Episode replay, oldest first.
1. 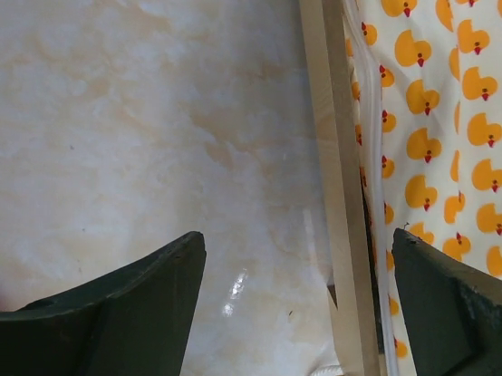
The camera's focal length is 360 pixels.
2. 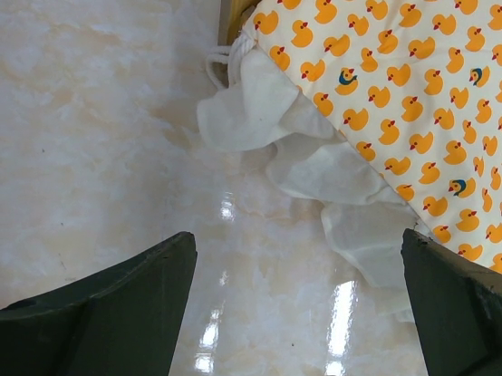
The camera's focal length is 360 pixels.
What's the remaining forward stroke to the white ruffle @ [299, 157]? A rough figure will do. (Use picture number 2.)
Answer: 4 in
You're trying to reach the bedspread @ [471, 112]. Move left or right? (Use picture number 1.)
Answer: right
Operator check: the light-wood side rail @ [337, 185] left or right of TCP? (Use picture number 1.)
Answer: right
